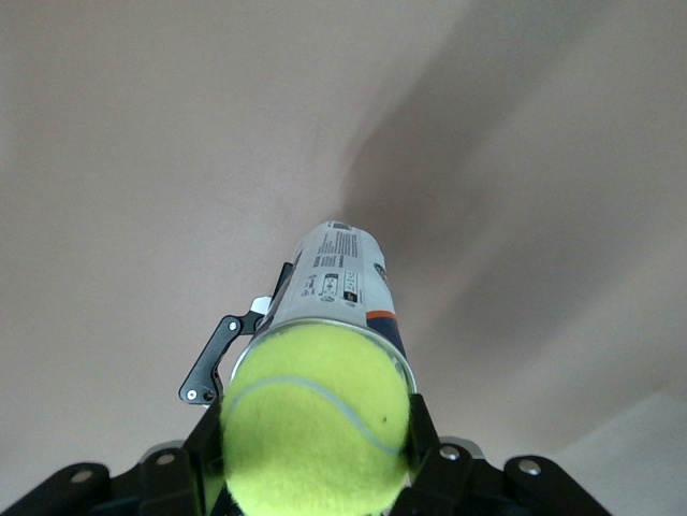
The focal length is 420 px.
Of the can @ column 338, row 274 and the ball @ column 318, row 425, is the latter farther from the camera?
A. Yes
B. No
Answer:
B.
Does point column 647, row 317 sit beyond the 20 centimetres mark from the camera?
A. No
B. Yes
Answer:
B.
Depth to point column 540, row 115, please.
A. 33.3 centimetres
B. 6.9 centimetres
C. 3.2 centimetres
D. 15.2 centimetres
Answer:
A.
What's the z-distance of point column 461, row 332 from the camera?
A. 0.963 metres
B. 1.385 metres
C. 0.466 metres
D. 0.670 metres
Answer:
C.
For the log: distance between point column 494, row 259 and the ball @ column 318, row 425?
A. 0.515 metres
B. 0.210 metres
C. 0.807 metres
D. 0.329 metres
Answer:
D.
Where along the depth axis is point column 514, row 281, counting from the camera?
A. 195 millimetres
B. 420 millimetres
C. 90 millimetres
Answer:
B.
